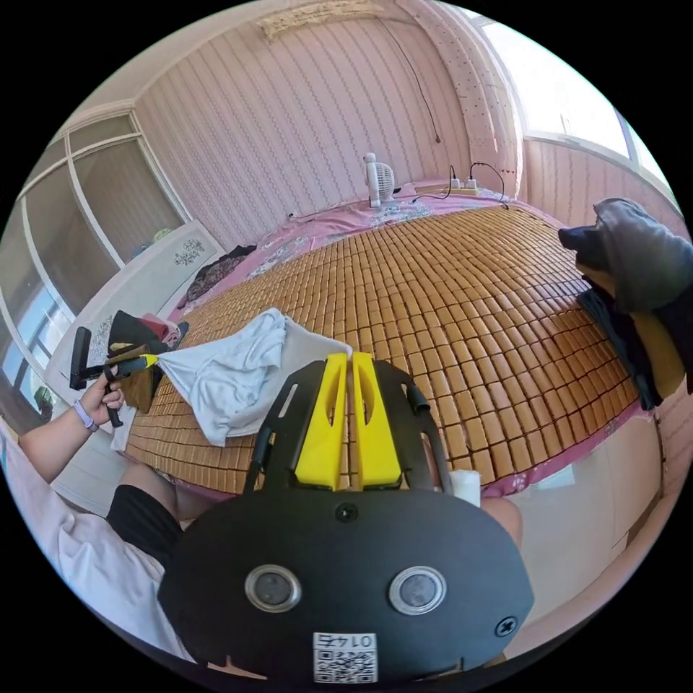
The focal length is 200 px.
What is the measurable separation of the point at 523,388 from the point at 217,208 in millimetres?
2262

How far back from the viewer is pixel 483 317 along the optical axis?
27.5 centimetres

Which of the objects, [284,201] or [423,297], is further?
[284,201]

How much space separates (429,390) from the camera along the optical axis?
24.0 centimetres

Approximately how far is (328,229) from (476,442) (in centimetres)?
99.6

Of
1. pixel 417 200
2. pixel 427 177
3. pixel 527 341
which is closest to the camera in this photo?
pixel 527 341

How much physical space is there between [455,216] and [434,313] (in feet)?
1.748

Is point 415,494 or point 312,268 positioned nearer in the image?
point 415,494

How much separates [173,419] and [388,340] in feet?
1.783

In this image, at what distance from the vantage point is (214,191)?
1.222 metres

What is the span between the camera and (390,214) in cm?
74.2

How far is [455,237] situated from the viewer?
45.2 centimetres

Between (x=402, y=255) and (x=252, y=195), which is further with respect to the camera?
(x=252, y=195)

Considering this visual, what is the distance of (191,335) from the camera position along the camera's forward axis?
66.8cm

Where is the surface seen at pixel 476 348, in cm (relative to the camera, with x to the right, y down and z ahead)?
(18.2, -0.7, 24.9)

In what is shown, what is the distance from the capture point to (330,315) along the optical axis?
405 millimetres

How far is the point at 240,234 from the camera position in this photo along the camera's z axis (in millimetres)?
1560

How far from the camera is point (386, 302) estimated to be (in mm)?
373

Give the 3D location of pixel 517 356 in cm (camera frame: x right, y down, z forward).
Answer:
(23.3, 0.4, 21.8)

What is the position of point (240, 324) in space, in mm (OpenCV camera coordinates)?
(-316, -86, 550)

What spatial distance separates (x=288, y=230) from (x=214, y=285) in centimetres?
62.4

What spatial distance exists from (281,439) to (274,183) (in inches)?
77.05

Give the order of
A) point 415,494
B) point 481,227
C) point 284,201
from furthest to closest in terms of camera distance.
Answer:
point 284,201 → point 481,227 → point 415,494
